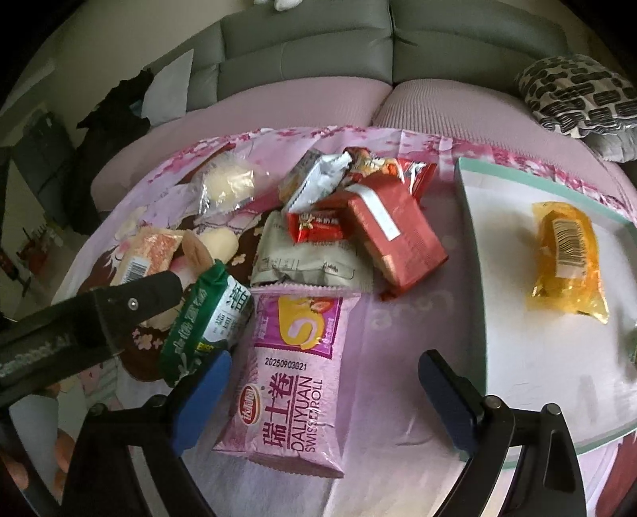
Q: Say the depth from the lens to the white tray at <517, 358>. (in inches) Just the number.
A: 4.2
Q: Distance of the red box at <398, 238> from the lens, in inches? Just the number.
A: 5.3
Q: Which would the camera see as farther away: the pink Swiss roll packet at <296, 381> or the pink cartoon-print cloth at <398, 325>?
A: pink cartoon-print cloth
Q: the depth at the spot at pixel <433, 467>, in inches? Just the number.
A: 3.5
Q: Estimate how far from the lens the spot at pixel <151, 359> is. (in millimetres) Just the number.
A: 150
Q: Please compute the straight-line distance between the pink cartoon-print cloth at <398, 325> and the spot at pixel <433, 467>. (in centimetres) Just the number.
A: 8.6
